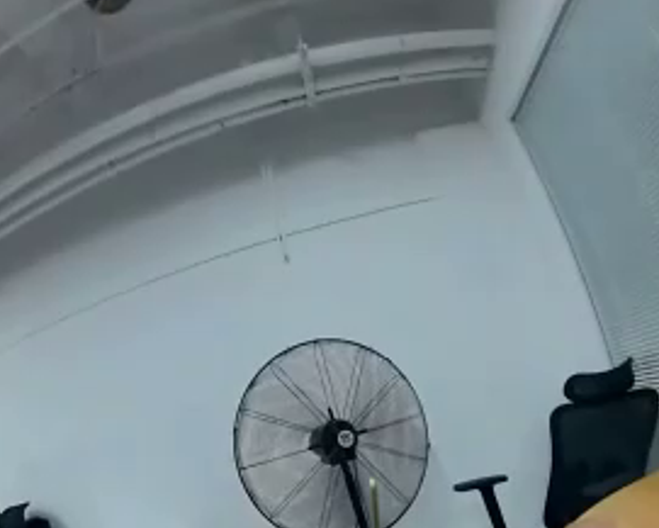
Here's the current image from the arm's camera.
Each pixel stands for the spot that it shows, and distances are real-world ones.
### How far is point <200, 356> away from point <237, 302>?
0.33 m.

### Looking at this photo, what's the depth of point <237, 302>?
1.90 m.

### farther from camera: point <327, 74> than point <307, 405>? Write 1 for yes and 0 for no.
1

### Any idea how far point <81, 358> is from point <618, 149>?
2.75 m.

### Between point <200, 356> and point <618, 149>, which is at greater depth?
Point <200, 356>.

